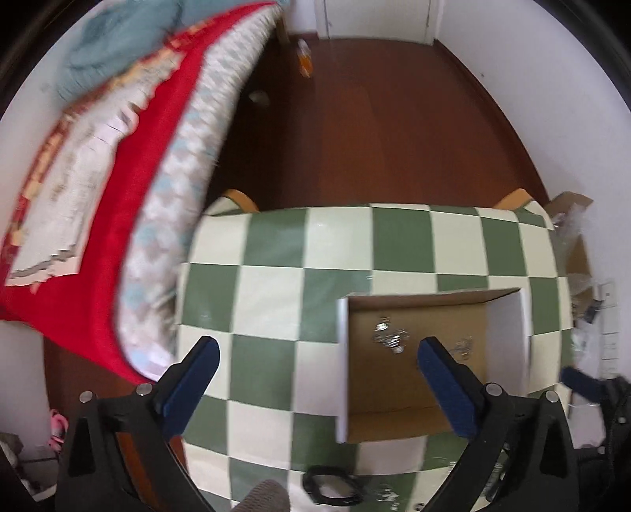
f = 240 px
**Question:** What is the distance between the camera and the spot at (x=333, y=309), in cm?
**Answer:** Roughly 25.2 cm from the viewpoint.

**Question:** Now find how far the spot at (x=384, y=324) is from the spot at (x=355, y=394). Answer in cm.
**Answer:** roughly 8.0 cm

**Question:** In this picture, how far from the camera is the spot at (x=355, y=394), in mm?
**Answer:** Depth: 223 mm.

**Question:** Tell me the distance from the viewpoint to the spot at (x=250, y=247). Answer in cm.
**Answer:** Maybe 28.2 cm.

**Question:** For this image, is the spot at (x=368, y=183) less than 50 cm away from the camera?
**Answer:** Nope.

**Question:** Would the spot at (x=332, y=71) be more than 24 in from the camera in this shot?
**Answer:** Yep.

